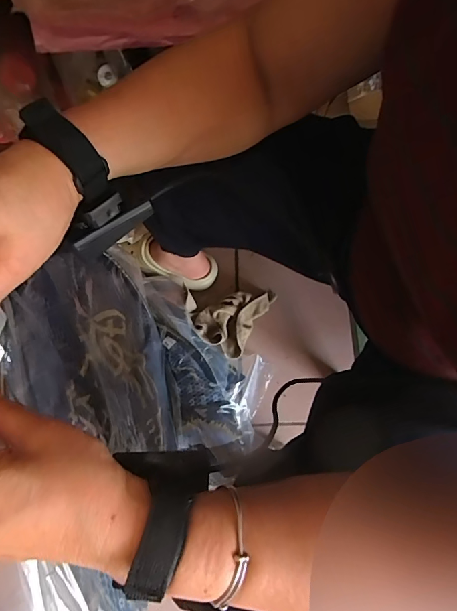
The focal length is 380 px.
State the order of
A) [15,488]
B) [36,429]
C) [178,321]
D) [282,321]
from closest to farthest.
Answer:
[15,488] → [36,429] → [178,321] → [282,321]

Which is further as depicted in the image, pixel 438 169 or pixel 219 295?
pixel 219 295

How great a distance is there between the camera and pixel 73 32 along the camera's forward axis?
49.7cm

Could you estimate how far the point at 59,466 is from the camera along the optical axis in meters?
0.197

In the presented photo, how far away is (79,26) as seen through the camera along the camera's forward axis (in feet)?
1.614

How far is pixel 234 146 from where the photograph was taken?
33.8 centimetres

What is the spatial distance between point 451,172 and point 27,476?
0.296 meters

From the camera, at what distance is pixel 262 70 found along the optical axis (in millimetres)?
290

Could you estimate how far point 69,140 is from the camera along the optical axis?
0.241 metres

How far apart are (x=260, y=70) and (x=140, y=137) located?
105 mm

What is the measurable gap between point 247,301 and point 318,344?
7.15 inches

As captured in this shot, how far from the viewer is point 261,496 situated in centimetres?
24.1

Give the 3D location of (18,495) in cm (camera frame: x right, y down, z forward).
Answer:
(-10.4, 9.4, 18.3)

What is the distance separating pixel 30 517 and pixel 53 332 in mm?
231

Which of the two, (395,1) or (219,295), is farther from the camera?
(219,295)

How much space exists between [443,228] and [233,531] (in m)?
0.230

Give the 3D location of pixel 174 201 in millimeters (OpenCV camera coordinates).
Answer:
(-62, -120, 438)

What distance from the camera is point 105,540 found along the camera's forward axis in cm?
19.0

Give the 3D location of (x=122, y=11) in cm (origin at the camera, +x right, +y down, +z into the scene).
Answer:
(-13.4, -37.1, 48.5)

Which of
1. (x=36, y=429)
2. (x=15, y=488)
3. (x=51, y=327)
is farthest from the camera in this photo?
(x=51, y=327)

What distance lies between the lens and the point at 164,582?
0.188 metres

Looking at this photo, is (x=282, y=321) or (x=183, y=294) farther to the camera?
(x=282, y=321)

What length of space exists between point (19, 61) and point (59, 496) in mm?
774
